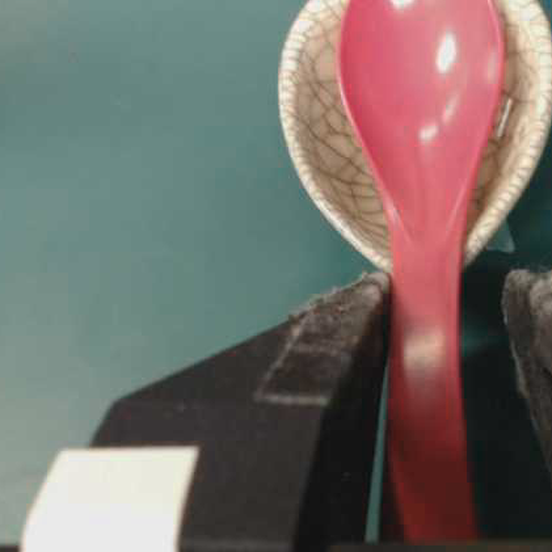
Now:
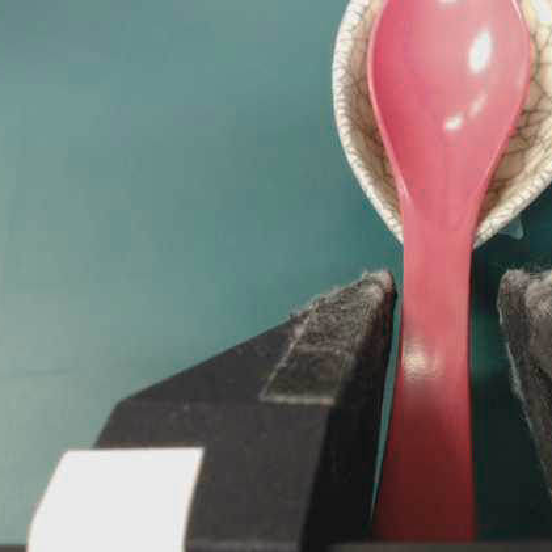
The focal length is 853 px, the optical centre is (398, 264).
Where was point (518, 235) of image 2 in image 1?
[503, 243]
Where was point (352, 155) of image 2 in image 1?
[311, 186]
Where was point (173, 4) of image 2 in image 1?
[131, 66]
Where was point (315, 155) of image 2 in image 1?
[285, 193]
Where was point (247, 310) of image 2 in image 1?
hidden
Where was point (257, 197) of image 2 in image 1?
[231, 244]
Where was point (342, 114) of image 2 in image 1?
[298, 146]
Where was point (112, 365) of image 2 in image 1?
hidden
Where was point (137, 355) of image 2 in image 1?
hidden
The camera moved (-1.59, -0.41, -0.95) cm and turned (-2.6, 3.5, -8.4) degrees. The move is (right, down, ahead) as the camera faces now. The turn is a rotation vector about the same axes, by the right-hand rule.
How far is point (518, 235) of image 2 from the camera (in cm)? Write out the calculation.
Same point in image 1: (503, 243)
Lens distortion: small
Without the rotation = (503, 243) rotated by (2.6, -3.5, 8.4) degrees = (456, 216)
Disparity in x = 456 - 518 = -62 px
Pixels from centre = 456 - 398 = 58 px
Depth = (focal length * move right - pixels from centre * move ahead) / disparity = (853 * (-1.59) - 58 * (-0.95)) / (-62) = (-1356.27 - (-55.1)) / (-62) = -1301.17 / (-62) = 21.0 cm
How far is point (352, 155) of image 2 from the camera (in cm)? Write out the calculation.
Same point in image 1: (311, 186)
Lens distortion: small
Without the rotation = (311, 186) rotated by (2.6, -3.5, 8.4) degrees = (273, 130)
Disparity in x = 273 - 352 = -79 px
Pixels from centre = 273 - 398 = -125 px
Depth = (focal length * move right - pixels from centre * move ahead) / disparity = (853 * (-1.59) - (-125) * (-0.95)) / (-79) = (-1356.27 - 118.75) / (-79) = -1475.02 / (-79) = 18.7 cm
